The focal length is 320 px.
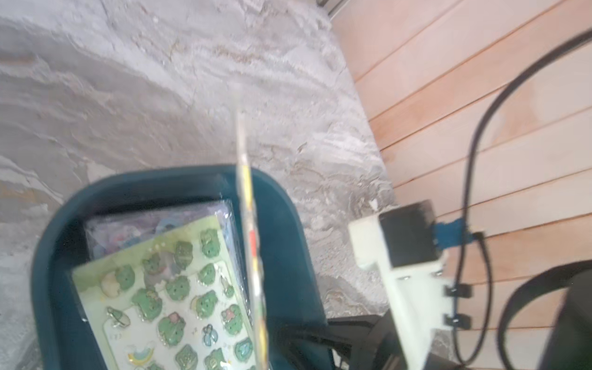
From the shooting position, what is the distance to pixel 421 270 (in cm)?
17.6

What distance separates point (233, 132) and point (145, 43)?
111 mm

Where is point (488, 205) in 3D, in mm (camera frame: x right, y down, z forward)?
(281, 32, 496)

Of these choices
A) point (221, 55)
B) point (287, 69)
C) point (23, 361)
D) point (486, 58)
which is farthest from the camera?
point (486, 58)

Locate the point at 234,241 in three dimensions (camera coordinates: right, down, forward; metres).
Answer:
(-0.044, 0.037, 0.214)

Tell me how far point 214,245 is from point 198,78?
19.1cm

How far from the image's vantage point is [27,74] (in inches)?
8.64

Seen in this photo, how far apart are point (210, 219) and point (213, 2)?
280mm

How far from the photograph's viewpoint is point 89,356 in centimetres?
15.3

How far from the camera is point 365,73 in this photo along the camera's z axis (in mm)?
562

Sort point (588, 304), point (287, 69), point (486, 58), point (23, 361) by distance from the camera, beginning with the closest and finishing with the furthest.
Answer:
point (588, 304) → point (23, 361) → point (287, 69) → point (486, 58)

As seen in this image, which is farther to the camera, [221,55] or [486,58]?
[486,58]

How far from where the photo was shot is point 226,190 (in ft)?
0.699

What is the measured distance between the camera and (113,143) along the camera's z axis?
9.67 inches

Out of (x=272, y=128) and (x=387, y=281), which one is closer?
(x=387, y=281)

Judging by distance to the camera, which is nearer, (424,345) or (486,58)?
(424,345)

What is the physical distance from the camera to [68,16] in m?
0.255

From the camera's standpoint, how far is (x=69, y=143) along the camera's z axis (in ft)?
0.733

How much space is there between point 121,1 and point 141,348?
0.288 meters

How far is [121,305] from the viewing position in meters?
0.160

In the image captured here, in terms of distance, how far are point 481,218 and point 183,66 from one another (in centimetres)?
46.2

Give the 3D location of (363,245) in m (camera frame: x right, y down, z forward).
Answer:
(0.039, 0.034, 0.189)

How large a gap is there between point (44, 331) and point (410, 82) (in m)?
0.534
